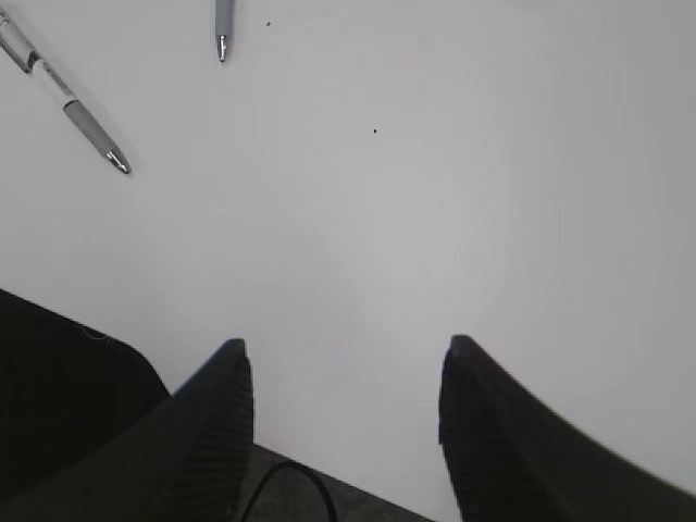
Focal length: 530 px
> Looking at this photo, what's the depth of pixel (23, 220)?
The camera is 335 mm from pixel (23, 220).
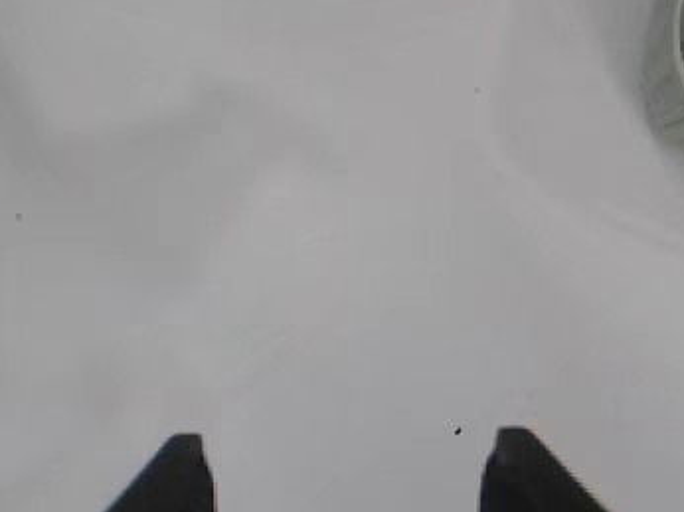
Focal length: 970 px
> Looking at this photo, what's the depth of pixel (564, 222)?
The camera is 361 mm from pixel (564, 222).
